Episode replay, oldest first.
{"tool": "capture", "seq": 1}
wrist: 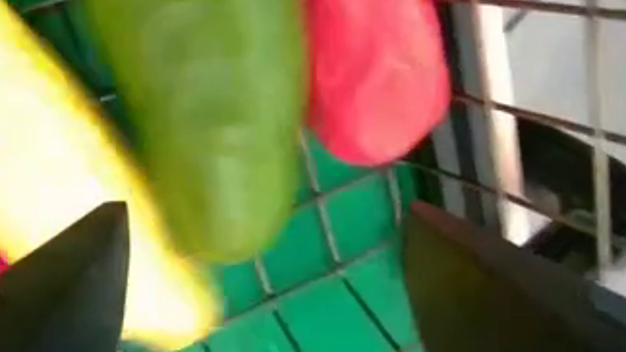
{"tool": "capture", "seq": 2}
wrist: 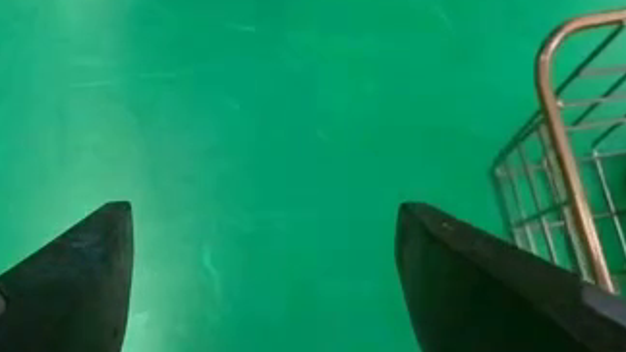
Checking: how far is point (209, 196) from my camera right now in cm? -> 31.0
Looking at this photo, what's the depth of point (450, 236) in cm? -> 9.8
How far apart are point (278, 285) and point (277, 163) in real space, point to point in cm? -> 6.0
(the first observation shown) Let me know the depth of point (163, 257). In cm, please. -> 16.0
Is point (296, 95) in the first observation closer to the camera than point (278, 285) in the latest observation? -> yes
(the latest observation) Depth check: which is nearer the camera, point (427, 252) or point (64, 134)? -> point (427, 252)
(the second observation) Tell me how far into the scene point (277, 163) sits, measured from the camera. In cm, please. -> 31.7
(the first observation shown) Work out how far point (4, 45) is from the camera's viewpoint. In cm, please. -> 11.6
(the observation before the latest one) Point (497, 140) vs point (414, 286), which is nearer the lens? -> point (414, 286)
